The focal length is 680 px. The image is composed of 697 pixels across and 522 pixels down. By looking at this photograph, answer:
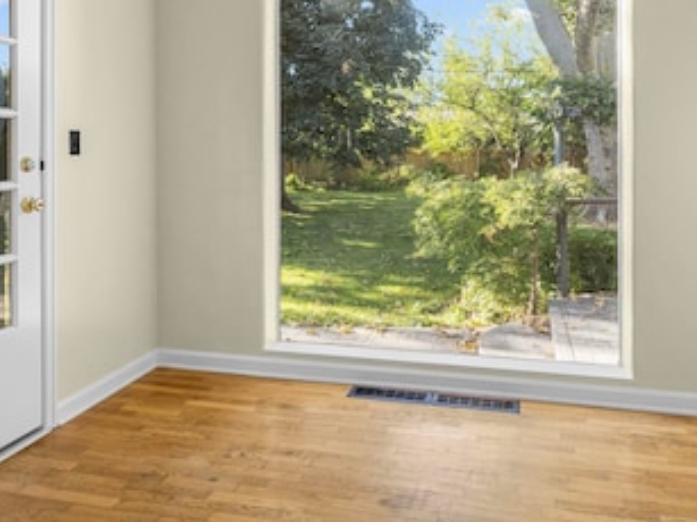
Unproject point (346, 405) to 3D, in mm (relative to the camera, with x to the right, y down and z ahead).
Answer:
(-4, 656, 3294)

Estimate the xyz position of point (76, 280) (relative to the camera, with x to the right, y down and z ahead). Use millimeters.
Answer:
(-1231, 71, 3171)

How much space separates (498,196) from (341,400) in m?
1.28

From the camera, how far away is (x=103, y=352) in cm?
341

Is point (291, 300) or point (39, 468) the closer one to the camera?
point (39, 468)

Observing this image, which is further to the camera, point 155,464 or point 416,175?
point 416,175

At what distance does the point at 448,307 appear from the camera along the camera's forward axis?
3.65 metres

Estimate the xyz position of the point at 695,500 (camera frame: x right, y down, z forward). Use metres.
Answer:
(1.19, 0.80, 2.39)

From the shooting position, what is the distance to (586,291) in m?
3.41

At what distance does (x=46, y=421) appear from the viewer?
3.04m

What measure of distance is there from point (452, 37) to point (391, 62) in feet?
1.15

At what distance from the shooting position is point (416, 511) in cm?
235

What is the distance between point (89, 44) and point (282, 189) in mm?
1221

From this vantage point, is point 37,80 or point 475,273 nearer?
point 37,80

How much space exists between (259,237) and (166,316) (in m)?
0.71

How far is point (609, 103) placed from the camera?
3201 millimetres

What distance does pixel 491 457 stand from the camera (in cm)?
273

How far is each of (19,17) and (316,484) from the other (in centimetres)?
215

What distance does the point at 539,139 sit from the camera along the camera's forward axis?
3.35 m

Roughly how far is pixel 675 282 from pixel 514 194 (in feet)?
2.82

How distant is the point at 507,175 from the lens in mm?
3431
